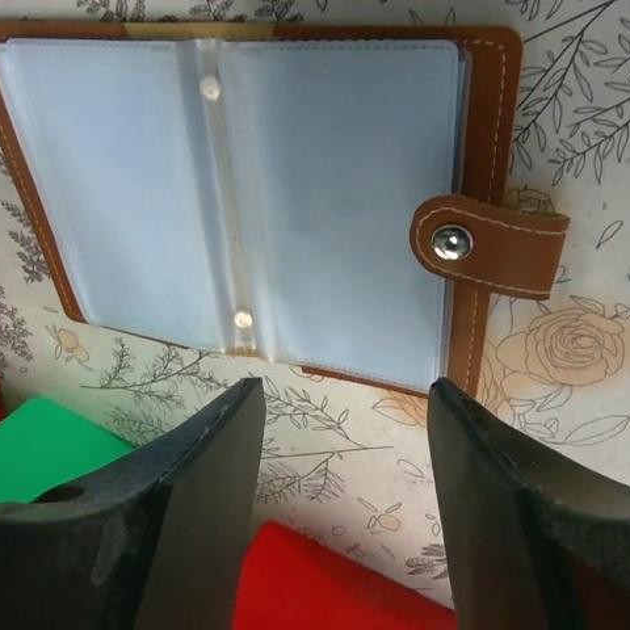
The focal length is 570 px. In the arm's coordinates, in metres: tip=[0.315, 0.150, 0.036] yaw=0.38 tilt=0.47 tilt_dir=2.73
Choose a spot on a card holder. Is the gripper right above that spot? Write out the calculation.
Card holder: at (231, 151)
Where the gripper would land: (371, 343)
Error right in the picture ≈ -0.039 m
Error up in the picture ≈ 0.054 m
Picture right, in the arm's axes = (cos(yaw), sin(yaw)) = (cos(0.38), sin(0.38)) = (0.929, 0.371)
Picture up, in the arm's axes = (-sin(yaw), cos(yaw)) = (-0.371, 0.929)
Move = error right * picture right + error up * picture up = -0.039 * (0.929, 0.371) + 0.054 * (-0.371, 0.929) = (-0.056, 0.036) m
New position = tip + move = (0.315, 0.150) + (-0.056, 0.036) = (0.259, 0.186) m
Distance to move = sqrt((-0.056)^2 + 0.036^2) = 0.067 m
Lined up (within 0.02 m)? 0.067 >= 0.02, so no
